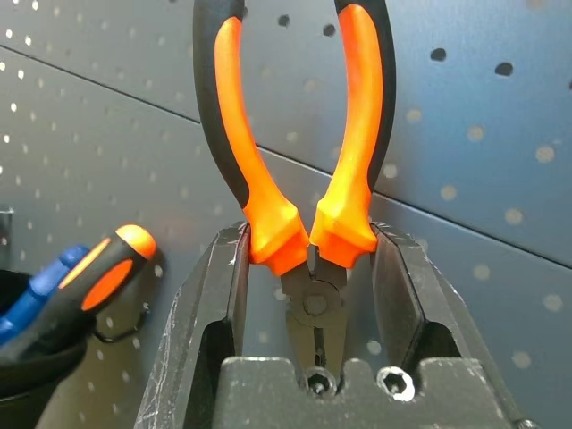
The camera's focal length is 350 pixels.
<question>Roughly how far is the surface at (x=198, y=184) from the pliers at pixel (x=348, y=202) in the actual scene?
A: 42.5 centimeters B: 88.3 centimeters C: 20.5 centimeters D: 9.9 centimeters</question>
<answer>D</answer>
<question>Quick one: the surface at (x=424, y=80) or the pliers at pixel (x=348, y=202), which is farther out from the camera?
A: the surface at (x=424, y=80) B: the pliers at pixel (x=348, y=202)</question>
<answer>A</answer>
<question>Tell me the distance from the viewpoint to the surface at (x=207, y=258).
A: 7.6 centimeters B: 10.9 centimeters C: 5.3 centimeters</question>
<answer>B</answer>
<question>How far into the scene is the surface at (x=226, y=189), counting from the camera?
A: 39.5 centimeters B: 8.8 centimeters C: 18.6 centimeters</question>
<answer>C</answer>
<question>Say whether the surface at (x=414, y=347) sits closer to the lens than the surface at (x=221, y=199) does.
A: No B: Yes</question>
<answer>B</answer>
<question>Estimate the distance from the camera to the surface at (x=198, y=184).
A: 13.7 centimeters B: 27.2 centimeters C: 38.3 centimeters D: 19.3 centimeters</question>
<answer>D</answer>
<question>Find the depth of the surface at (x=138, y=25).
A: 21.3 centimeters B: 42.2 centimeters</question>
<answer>A</answer>
